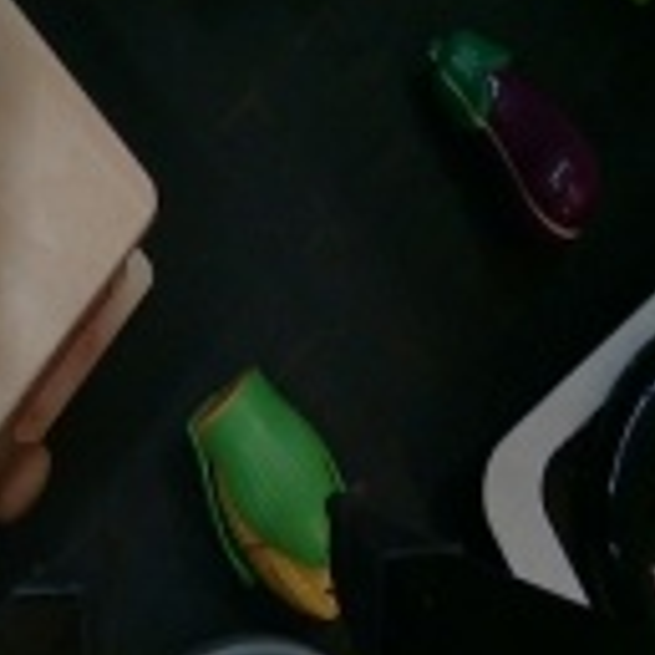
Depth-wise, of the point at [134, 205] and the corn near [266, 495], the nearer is the point at [134, 205].
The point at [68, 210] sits two hundred one millimetres from the camera.
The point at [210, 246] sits three hundred nineteen millimetres from the camera.
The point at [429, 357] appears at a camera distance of three hundred thirty-three millimetres.
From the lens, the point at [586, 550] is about three hundred seven millimetres away.
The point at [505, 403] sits three hundred thirty-nine millimetres from the camera.
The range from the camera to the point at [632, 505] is two hundred ninety-seven millimetres.
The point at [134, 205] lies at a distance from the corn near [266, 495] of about one hundred four millimetres.
